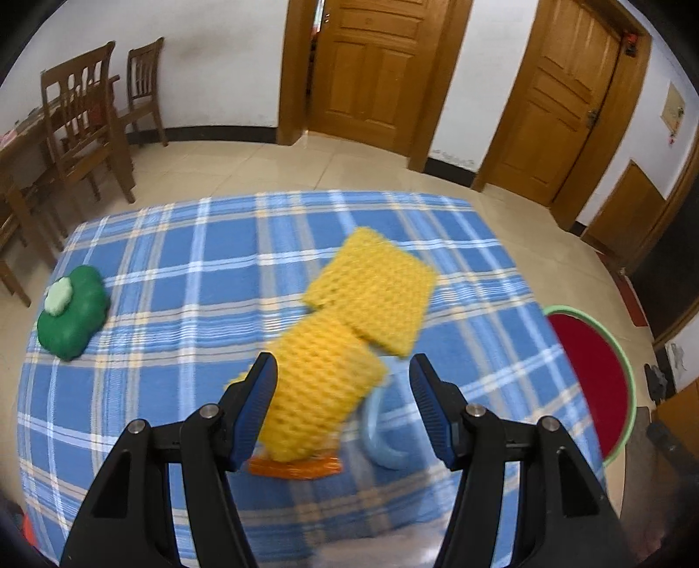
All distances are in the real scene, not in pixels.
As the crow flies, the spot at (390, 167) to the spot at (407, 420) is 1.6 m.
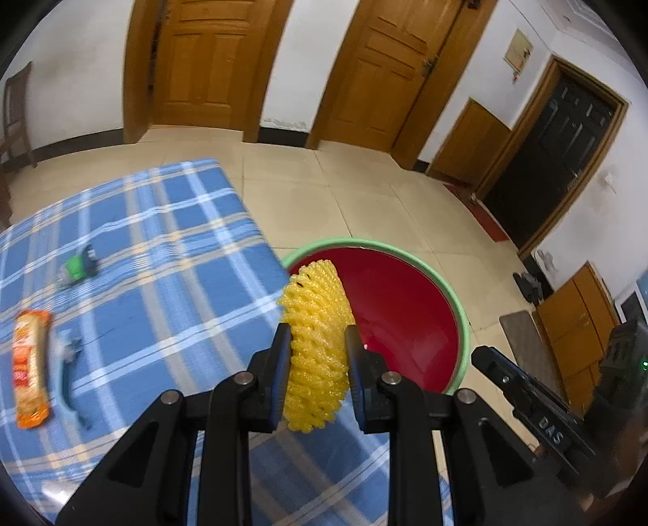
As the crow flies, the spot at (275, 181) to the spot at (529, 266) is 2.2 m.
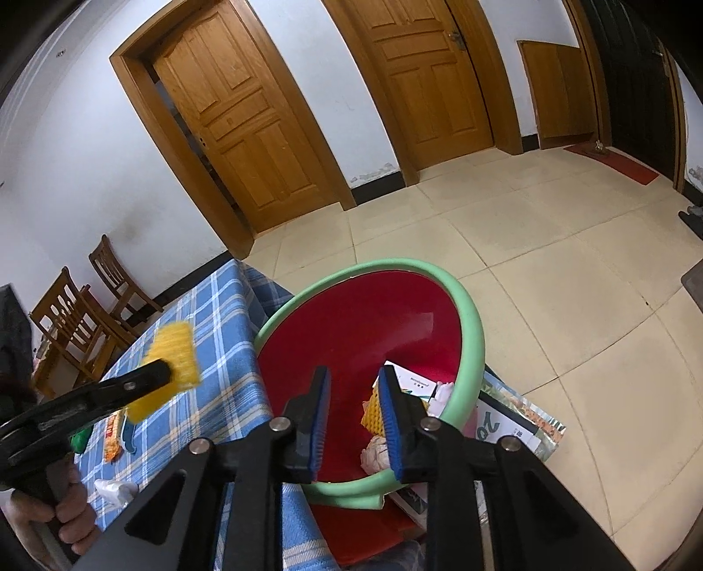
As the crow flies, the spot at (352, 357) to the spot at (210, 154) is 2.0 m.
